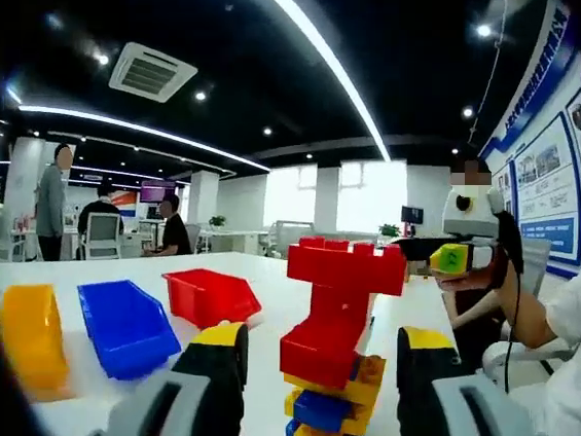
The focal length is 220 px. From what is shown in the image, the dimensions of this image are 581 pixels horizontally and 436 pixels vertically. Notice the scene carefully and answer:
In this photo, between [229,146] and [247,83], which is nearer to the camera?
[247,83]

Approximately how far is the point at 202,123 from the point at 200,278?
3.764 meters

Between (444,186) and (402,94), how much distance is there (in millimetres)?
2282

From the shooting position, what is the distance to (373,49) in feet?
5.300

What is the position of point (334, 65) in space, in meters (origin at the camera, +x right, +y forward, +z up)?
(0.378, 1.703, 1.490)

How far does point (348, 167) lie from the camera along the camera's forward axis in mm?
4629

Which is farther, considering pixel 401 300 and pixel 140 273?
pixel 140 273

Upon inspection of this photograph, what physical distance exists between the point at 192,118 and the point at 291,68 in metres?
2.001

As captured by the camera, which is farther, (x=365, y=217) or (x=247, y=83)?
(x=365, y=217)

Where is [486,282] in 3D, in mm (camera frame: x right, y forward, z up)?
(265, 196, -86)

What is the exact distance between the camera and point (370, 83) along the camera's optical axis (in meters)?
2.200

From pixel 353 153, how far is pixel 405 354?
186.79 inches

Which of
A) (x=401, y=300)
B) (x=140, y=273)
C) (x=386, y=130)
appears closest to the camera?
(x=401, y=300)

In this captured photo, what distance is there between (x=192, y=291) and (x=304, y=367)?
0.976 feet

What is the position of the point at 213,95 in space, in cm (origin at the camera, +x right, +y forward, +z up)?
(-114.6, 262.2, 174.8)

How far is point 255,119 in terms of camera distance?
343.7 cm

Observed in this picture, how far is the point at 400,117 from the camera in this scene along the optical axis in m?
2.833

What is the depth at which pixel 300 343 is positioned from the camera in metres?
0.089

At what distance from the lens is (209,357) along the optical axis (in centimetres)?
7.1

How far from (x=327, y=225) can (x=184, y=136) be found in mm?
3525

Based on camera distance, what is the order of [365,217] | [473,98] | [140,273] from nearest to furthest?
[140,273]
[473,98]
[365,217]

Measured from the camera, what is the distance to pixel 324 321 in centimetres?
10.9

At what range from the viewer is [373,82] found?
2.174 metres
